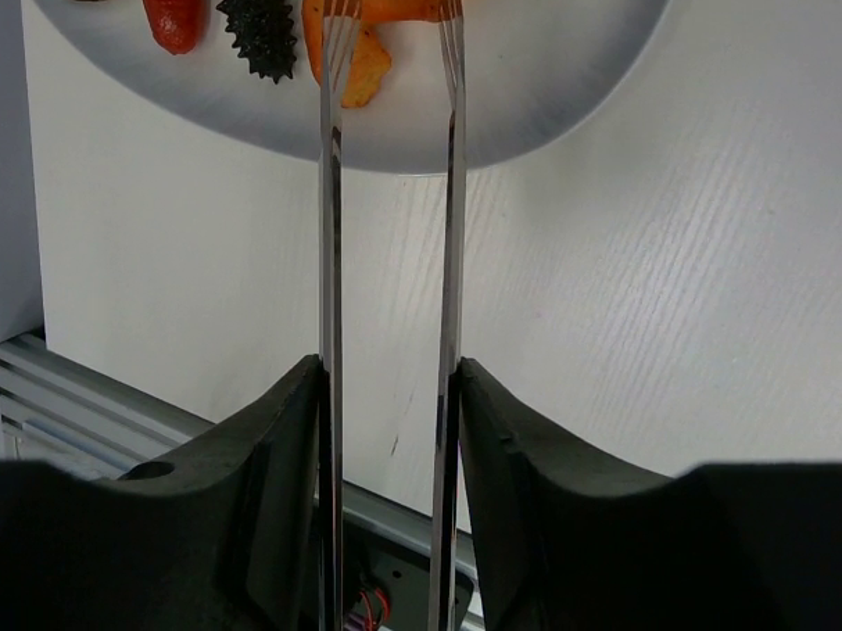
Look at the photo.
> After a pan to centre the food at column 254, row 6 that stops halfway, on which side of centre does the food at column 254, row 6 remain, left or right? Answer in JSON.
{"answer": "left"}
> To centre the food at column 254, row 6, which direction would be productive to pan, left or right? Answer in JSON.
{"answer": "left"}
